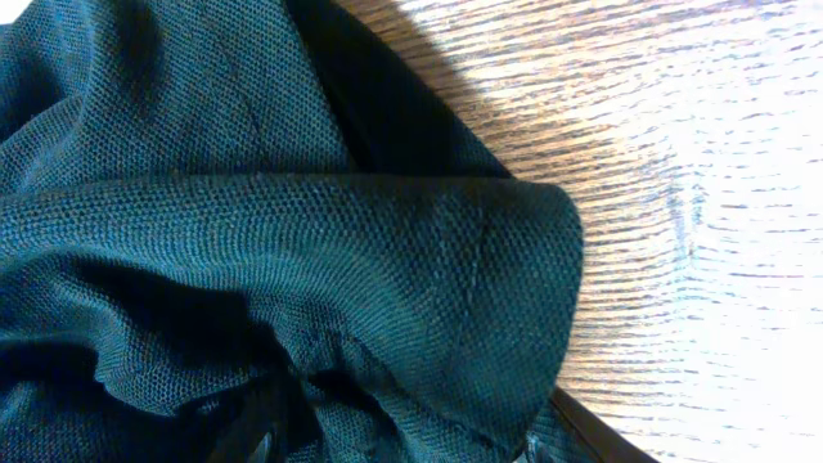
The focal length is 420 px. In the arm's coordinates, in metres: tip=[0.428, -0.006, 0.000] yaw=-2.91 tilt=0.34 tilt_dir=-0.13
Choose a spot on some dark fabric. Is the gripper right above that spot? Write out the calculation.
Dark fabric: at (323, 232)
Going straight down, the gripper lands at: (406, 383)
Error right in the picture ≈ -0.005 m
Error up in the picture ≈ 0.043 m
Picture right, in the arm's axes = (cos(yaw), sin(yaw)) = (cos(-2.91), sin(-2.91)) = (-0.973, -0.230)
Picture up, in the arm's axes = (-sin(yaw), cos(yaw)) = (0.230, -0.973)
Move = error right × picture right + error up × picture up = -0.005 × (-0.973, -0.230) + 0.043 × (0.230, -0.973) = (0.015, -0.041) m
Target = tip + move = (0.428, -0.006) + (0.015, -0.041) = (0.443, -0.047) m
Length of the move = √(0.015² + (-0.041)²) = 0.044 m
Lined up (within 0.02 m)? 0.044 ≥ 0.02, so no
